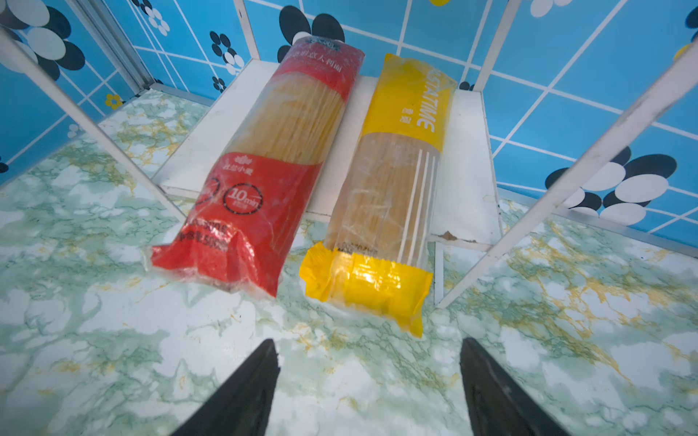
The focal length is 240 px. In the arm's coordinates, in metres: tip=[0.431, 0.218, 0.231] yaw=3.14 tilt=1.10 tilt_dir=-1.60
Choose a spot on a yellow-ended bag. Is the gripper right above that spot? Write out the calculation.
Yellow-ended bag: at (393, 177)
Where the gripper would land: (355, 383)
Error right in the picture ~ 0.019 m
Error up in the picture ~ 0.096 m
Picture right, in the arm's axes = (cos(yaw), sin(yaw)) = (cos(3.14), sin(3.14)) = (-1.000, 0.002)
Picture up, in the arm's axes = (-sin(yaw), cos(yaw)) = (-0.002, -1.000)
Move = error right * picture right + error up * picture up = 0.019 * (-1.000, 0.002) + 0.096 * (-0.002, -1.000) = (-0.019, -0.096) m
Goal = tip + move = (0.431, 0.218) + (-0.019, -0.096) = (0.412, 0.122) m
Distance to move = sqrt((-0.019)**2 + (-0.096)**2) = 0.098 m
Lined up (within 0.02 m)? 0.098 >= 0.02, so no
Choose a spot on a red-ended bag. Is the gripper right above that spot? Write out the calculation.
Red-ended bag: at (272, 151)
Where the gripper would land: (355, 383)
Error right in the picture ~ -0.065 m
Error up in the picture ~ 0.118 m
Picture right, in the arm's axes = (cos(yaw), sin(yaw)) = (cos(3.14), sin(3.14)) = (-1.000, 0.002)
Picture up, in the arm's axes = (-sin(yaw), cos(yaw)) = (-0.002, -1.000)
Move = error right * picture right + error up * picture up = -0.065 * (-1.000, 0.002) + 0.118 * (-0.002, -1.000) = (0.065, -0.118) m
Goal = tip + move = (0.431, 0.218) + (0.065, -0.118) = (0.496, 0.100) m
Distance to move = sqrt(0.065**2 + (-0.118)**2) = 0.135 m
Lined up (within 0.02 m)? 0.135 >= 0.02, so no
